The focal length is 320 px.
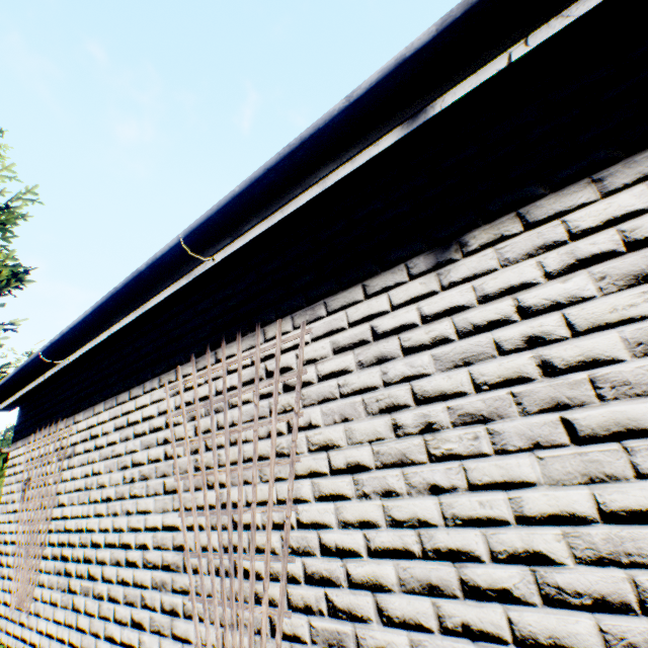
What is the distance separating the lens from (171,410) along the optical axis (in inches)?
101

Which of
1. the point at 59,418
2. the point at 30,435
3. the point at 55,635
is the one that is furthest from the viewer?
the point at 30,435

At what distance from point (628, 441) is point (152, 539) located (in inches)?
112

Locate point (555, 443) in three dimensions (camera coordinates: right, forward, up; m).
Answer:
(0.81, 1.13, -0.42)

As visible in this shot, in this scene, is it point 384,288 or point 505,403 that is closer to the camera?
point 505,403

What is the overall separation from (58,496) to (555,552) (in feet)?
14.6

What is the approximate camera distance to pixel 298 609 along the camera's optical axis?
157cm

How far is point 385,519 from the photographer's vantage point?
4.65 feet

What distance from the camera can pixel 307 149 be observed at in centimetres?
164

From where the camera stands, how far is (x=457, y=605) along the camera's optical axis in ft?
3.93

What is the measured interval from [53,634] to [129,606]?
1368 mm

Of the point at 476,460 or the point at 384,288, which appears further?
the point at 384,288

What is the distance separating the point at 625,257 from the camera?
3.72ft

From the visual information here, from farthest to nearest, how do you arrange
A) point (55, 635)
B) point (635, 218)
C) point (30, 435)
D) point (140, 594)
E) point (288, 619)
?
point (30, 435), point (55, 635), point (140, 594), point (288, 619), point (635, 218)

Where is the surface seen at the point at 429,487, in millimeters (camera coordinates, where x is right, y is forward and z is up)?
(438, 1341, -677)

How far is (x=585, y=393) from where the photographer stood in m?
1.12

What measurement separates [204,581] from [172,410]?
1.16m

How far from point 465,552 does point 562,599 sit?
0.97 ft

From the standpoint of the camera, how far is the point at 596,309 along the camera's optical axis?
1.15m

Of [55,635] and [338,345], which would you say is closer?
[338,345]

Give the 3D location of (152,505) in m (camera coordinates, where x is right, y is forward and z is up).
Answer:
(-1.30, 2.45, -1.37)

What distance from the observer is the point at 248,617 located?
1724 millimetres

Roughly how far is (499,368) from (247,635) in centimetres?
187
